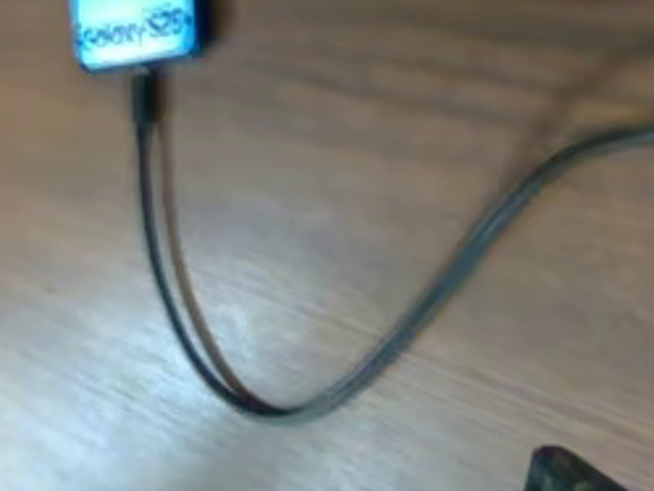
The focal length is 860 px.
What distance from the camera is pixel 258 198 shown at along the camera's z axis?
0.284m

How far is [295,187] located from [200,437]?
0.109 metres

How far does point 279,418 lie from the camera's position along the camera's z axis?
11.52 inches

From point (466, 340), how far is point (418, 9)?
9.2 cm

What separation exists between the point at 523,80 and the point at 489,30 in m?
0.016

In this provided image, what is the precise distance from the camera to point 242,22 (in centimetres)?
27.7

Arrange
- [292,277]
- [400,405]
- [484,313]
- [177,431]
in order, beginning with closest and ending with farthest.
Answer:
[484,313] < [400,405] < [292,277] < [177,431]

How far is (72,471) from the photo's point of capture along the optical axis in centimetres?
38.6

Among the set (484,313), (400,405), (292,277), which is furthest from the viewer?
(292,277)

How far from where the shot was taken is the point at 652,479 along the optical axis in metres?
0.214

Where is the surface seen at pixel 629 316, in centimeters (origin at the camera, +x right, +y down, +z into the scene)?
(7.0, 1.6, 21.1)

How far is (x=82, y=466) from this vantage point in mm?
381

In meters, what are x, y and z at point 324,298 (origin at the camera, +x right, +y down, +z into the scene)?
(-0.002, 0.016, 0.272)

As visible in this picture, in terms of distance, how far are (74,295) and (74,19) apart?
4.68 inches

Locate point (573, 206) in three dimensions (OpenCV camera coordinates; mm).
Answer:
(59, -10, 215)

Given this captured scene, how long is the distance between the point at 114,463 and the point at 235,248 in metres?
0.127

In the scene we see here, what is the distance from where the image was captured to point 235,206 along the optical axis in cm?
29.2

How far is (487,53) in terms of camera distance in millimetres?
223

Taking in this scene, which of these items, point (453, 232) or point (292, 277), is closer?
point (453, 232)

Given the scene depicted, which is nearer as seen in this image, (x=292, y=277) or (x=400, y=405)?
(x=400, y=405)

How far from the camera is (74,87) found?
34.5 cm

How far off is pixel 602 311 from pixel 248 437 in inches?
5.54
